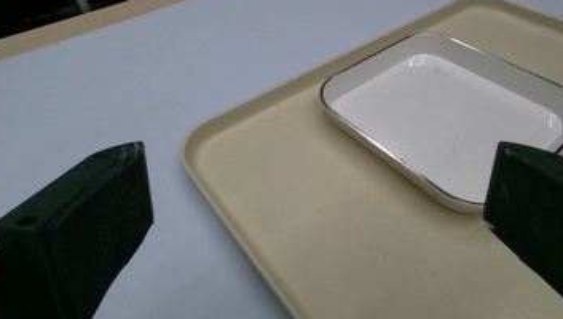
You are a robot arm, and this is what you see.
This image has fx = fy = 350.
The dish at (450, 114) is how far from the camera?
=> 26.5 cm.
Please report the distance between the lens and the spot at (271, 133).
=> I'd say 26.0 cm.
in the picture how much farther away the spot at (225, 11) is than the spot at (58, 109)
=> My estimate is 10.7 cm.
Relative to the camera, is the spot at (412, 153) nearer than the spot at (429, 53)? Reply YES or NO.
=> YES
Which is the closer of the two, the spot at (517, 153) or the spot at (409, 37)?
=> The spot at (517, 153) is the nearer one.
